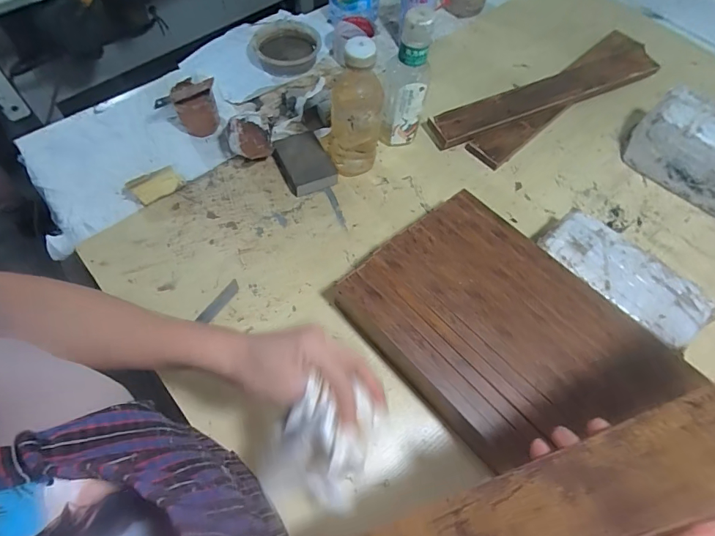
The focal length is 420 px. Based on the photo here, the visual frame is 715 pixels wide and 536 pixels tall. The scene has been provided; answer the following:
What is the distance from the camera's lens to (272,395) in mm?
347

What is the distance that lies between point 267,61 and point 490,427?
68.9cm

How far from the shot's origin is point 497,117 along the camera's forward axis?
71.0cm

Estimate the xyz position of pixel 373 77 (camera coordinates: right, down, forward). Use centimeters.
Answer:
(1.9, -24.2, 53.5)

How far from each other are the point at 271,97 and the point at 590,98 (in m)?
0.566

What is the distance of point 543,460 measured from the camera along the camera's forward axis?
0.303 metres

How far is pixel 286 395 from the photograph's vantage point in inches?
13.67

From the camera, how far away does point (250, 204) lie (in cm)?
63.1

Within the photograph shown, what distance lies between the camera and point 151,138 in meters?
0.690

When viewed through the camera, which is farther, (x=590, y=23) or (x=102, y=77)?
(x=102, y=77)

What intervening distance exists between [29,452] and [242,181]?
0.514 m

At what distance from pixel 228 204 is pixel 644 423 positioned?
549 mm

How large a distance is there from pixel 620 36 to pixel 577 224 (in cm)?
51.1

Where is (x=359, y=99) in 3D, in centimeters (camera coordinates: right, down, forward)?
(0.1, -21.5, 53.7)

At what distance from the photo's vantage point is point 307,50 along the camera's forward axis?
789 mm

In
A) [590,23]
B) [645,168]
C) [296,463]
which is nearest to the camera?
[296,463]

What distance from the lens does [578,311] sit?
52.3cm

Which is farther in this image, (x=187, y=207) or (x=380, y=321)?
(x=187, y=207)

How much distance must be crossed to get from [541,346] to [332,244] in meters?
0.300

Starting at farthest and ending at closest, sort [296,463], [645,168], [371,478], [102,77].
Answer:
[102,77] → [645,168] → [371,478] → [296,463]

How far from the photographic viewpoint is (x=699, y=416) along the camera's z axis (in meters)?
0.277

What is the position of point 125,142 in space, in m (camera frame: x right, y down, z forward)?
(-0.386, -0.208, 0.677)

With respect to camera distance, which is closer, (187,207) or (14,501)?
(14,501)
